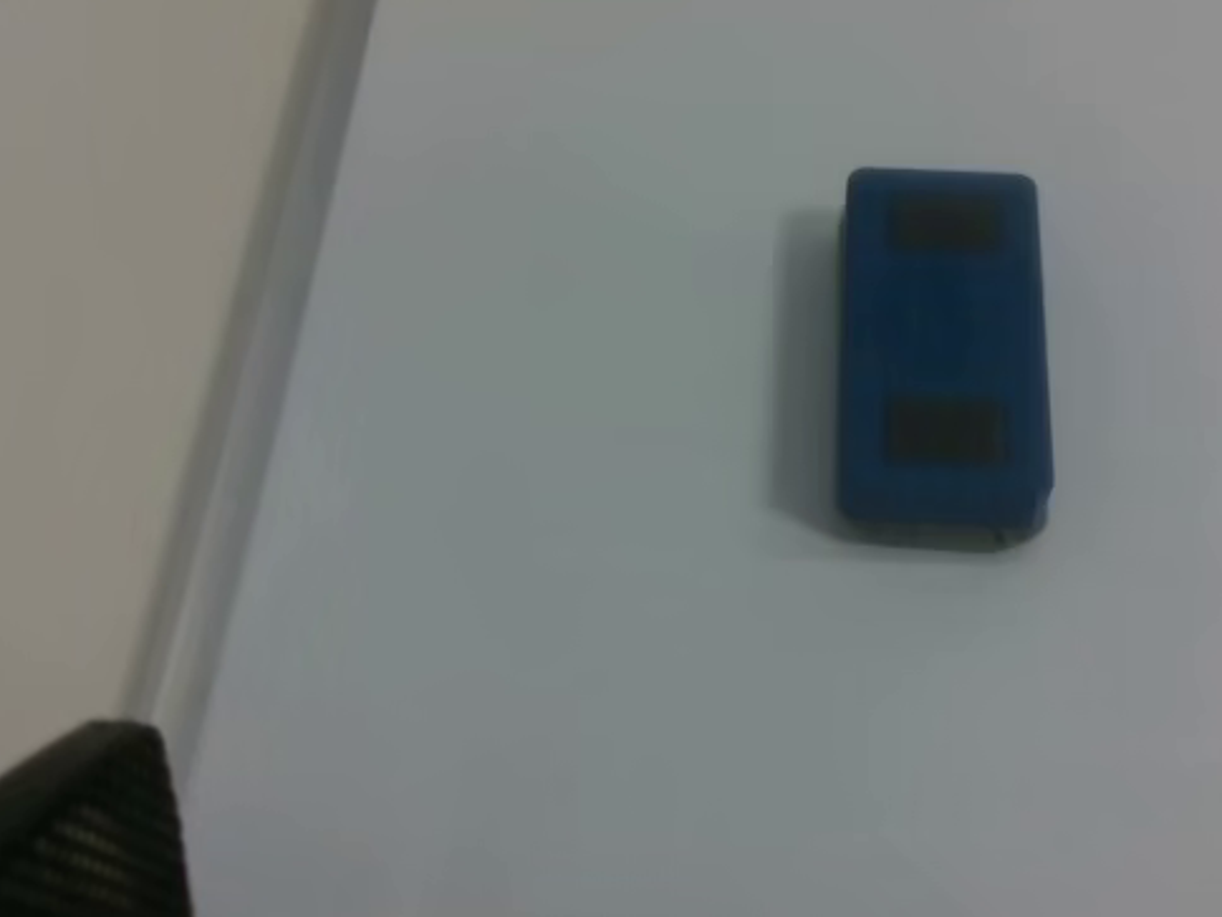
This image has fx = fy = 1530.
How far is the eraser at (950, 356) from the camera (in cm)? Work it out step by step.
Actual span ≈ 5.7 cm
Edge pixels: (836, 354), (1046, 358)
Span in the image = √((1046 - 836)² + (358 - 354)²) = 210 px
Distance = focal length × actual span / span in the image = 1530 × 5.7 / 210 = 41.5 cm
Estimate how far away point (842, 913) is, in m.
0.369
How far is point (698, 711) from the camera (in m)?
0.394
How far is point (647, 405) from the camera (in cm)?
44.1
